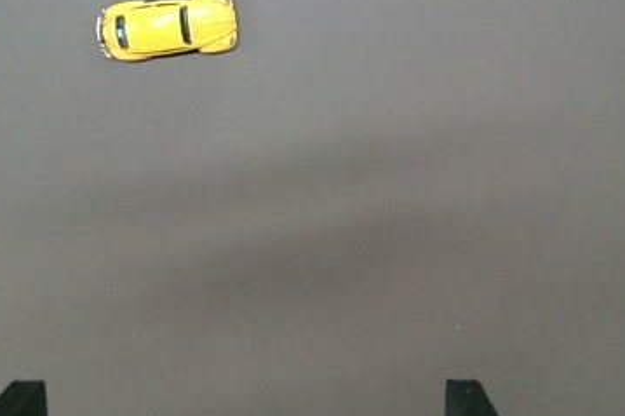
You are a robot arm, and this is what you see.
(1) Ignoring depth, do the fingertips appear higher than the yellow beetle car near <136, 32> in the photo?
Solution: Nope.
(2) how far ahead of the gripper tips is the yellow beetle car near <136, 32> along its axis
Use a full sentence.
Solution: Looking down the gripper's axis, the fingertips are behind the yellow beetle car near <136, 32> by 370 mm.
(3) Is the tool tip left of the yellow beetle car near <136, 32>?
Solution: nope
